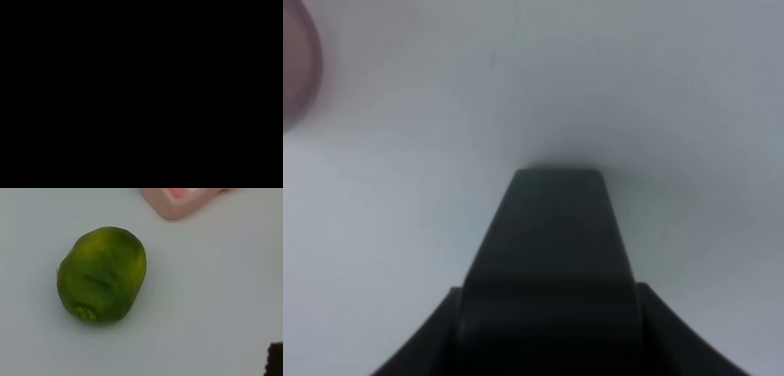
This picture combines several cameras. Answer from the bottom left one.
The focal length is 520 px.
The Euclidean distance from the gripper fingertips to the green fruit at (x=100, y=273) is 23.4 cm.
